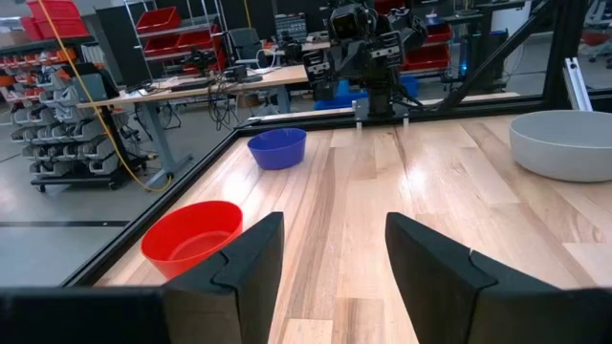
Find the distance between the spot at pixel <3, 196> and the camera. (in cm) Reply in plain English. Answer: Relative to the camera, the spot at pixel <3, 196> sits at a depth of 319.8 centimeters.
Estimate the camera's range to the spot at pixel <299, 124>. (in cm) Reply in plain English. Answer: The camera is separated from the spot at pixel <299, 124> by 81.0 centimeters.
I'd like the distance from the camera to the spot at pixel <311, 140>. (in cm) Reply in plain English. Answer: The spot at pixel <311, 140> appears at a camera distance of 72.8 centimeters.
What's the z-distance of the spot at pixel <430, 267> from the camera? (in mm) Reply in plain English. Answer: Measured from the camera, the spot at pixel <430, 267> is 75 millimeters away.
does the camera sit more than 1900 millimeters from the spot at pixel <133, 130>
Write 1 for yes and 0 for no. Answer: 1
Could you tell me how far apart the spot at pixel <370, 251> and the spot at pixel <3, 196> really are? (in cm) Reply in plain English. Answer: The distance of the spot at pixel <370, 251> from the spot at pixel <3, 196> is about 432.0 centimeters.
